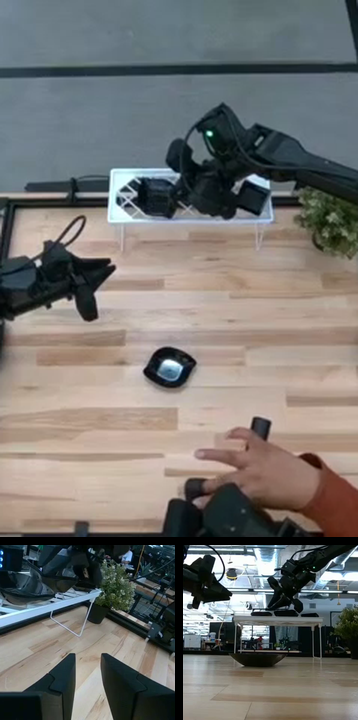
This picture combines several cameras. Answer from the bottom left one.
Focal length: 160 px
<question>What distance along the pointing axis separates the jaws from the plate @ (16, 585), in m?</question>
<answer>0.15 metres</answer>
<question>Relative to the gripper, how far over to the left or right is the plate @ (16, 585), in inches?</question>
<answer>4 inches to the left</answer>
